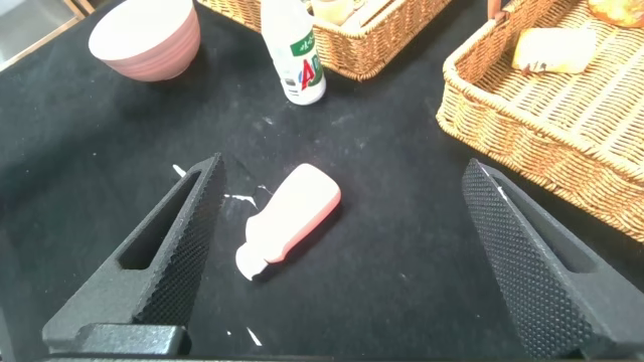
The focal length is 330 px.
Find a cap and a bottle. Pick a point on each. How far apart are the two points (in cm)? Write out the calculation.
Cap: at (252, 262), depth ≈ 29.1 cm
Bottle: at (287, 20), depth ≈ 31.3 cm
Gap across the image ≈ 22.9 cm
Depth gap = 31.3 - 29.1 = 2.2 cm
Total distance = sqrt(gap across the image^2 + depth gap^2) = sqrt(22.9^2 + 2.2^2) = 23.0 cm
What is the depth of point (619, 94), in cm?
30.8
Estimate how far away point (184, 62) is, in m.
0.447
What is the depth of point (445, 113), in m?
0.331
